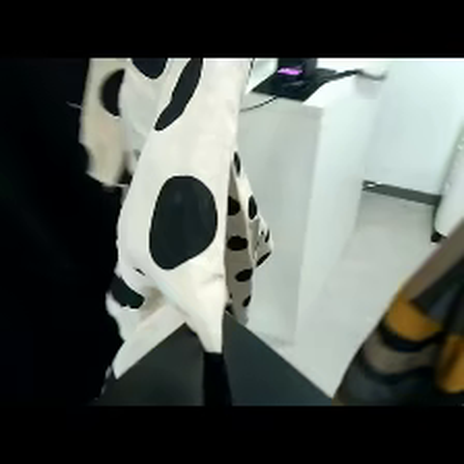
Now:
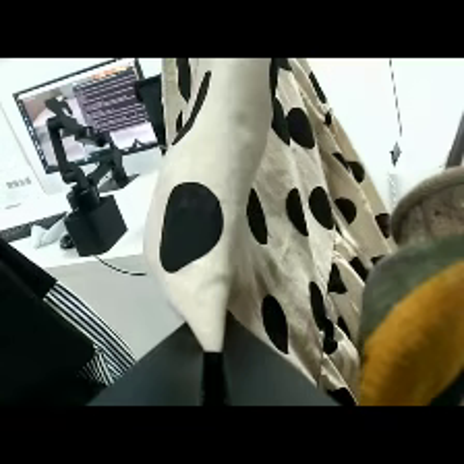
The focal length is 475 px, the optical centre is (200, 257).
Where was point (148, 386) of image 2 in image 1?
on the gripper
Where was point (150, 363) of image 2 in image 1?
on the gripper
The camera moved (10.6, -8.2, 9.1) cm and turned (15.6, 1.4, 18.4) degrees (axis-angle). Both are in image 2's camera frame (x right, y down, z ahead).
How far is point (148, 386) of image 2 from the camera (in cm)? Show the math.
Same point in image 1: it moves with the camera, so can't triangulate
Depth ≈ 13.2 cm
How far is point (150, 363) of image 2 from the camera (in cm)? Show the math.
Same point in image 1: it moves with the camera, so can't triangulate
Depth ≈ 14.6 cm
